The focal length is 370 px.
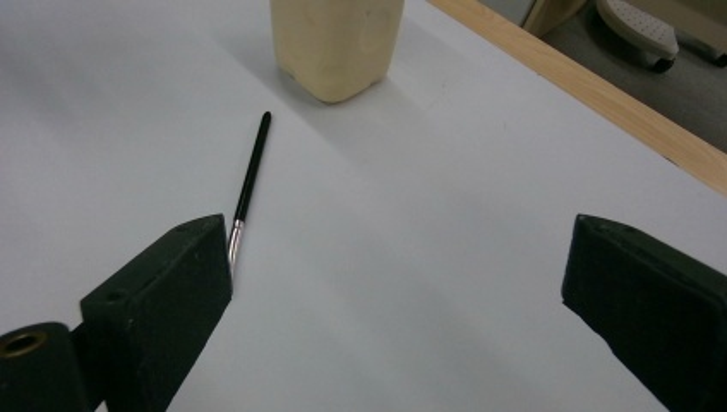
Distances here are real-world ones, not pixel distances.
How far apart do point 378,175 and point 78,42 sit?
283mm

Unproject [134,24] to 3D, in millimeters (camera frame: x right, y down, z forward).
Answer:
(-208, -167, 338)

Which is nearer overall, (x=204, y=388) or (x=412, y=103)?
(x=204, y=388)

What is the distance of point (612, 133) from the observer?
1.132 ft

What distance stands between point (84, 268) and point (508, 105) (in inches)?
13.84

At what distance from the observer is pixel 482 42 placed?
39.7 centimetres

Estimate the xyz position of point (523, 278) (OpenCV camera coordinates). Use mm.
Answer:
(110, 49, 252)

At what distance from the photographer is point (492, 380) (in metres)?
0.215

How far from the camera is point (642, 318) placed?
0.073 metres

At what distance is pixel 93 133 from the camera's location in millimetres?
268

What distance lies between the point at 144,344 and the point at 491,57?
0.406 meters

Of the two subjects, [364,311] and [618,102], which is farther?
[618,102]

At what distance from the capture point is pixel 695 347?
0.208 ft

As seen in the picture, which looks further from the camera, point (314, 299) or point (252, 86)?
point (252, 86)

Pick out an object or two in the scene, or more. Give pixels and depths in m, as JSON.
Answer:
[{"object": "brush", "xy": [251, 175], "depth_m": 0.262}, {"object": "cup", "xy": [336, 43], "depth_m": 0.262}]

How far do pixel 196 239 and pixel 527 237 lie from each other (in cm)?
24.8

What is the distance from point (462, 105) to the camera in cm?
33.8

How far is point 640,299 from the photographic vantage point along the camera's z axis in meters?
0.073
